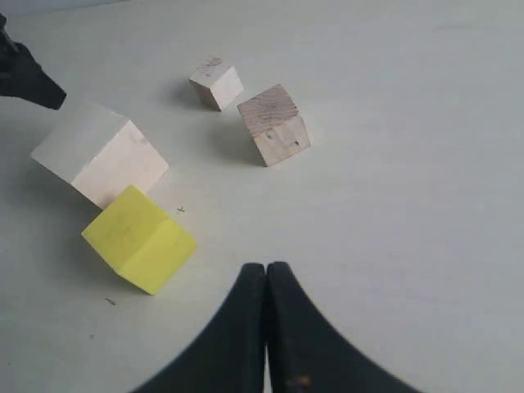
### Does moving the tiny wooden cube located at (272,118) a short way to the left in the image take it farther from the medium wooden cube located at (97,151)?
No

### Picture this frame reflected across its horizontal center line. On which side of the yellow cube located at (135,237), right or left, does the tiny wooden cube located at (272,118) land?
Right

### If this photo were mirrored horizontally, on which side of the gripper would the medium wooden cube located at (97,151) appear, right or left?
Right

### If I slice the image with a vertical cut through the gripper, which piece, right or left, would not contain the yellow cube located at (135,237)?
Right

